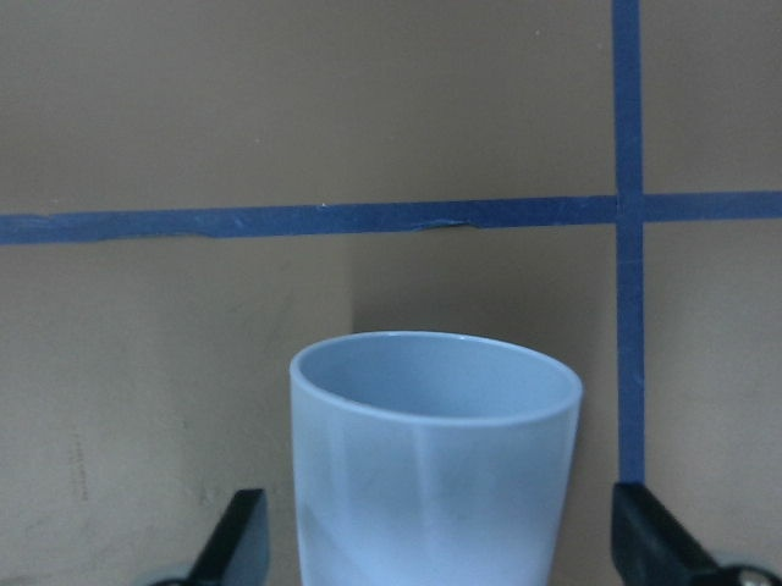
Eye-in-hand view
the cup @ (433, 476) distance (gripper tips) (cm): 2.0
